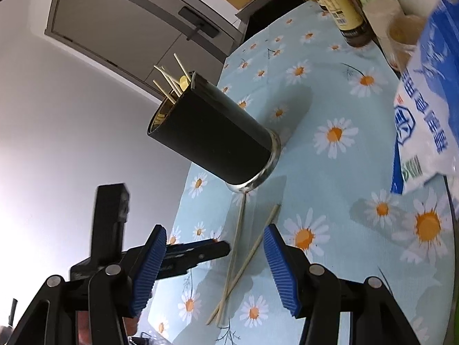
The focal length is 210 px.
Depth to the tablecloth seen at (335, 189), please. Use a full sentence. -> The depth of the tablecloth seen at (335, 189) is 20.2 cm.
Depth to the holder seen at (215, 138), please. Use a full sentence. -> The depth of the holder seen at (215, 138) is 25.7 cm.
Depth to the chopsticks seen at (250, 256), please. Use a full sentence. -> The depth of the chopsticks seen at (250, 256) is 25.1 cm.
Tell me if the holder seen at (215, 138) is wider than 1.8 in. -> yes
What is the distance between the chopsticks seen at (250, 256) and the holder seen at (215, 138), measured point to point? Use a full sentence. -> The holder seen at (215, 138) lies at a distance from the chopsticks seen at (250, 256) of about 15.5 cm.
